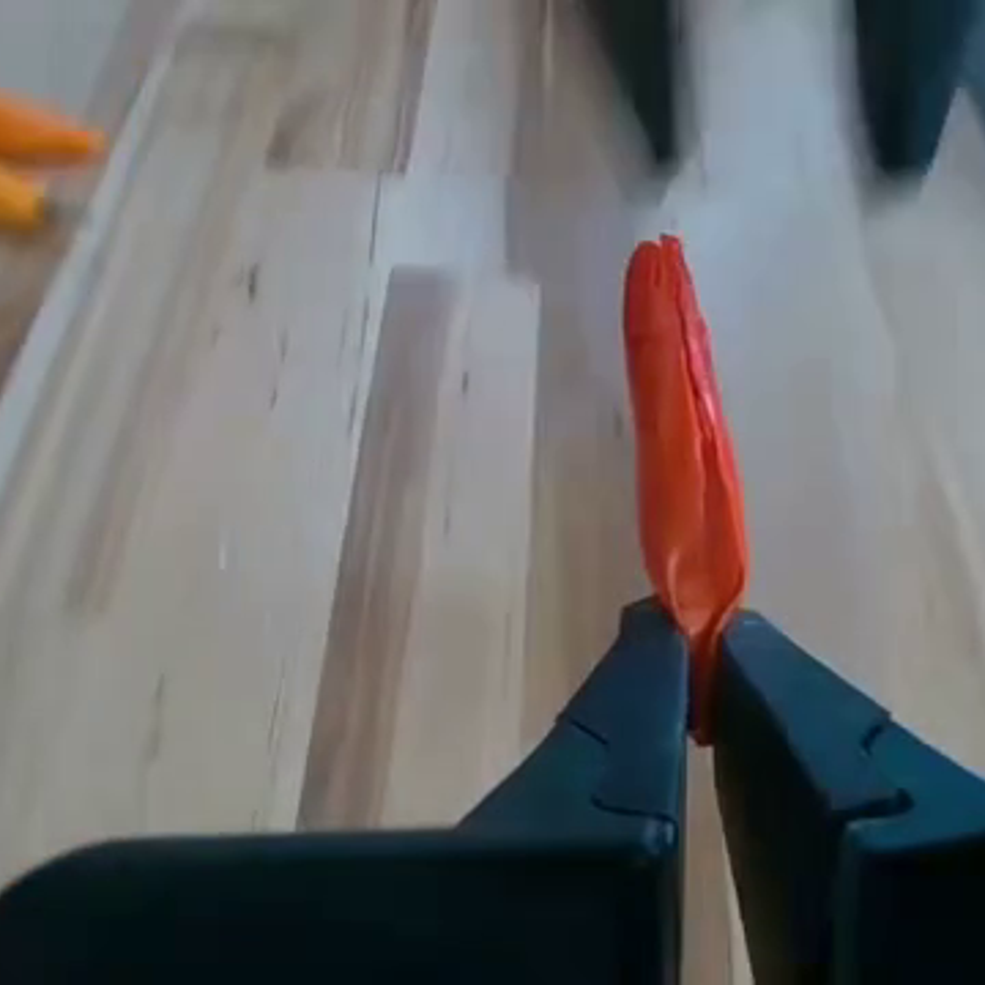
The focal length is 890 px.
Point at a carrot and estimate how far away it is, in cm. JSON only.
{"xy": [688, 480], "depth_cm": 10.4}
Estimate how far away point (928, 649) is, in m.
0.22
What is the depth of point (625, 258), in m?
0.28
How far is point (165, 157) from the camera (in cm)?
27.1
